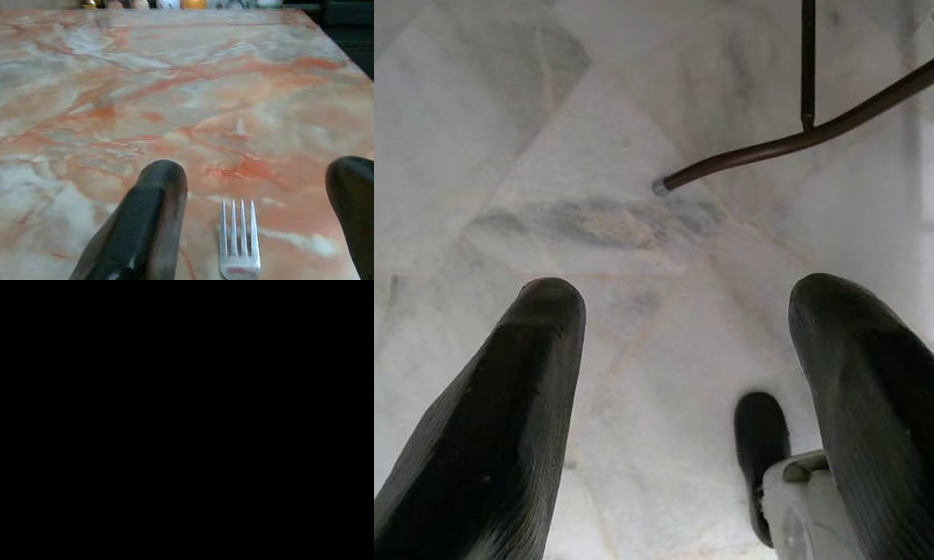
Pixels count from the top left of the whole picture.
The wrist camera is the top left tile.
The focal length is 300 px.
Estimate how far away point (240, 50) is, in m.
0.445
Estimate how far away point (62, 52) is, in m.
0.449
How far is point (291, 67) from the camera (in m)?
0.391
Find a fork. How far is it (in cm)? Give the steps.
Position in the image: (239, 257)
Edge pixels: (224, 276), (257, 276)
Span in the image = 257 - 224 = 33 px
Physical span ~ 1.7 cm
Depth = focal length * physical span / span in the image = 300 * 1.7 / 33 = 15.5 cm
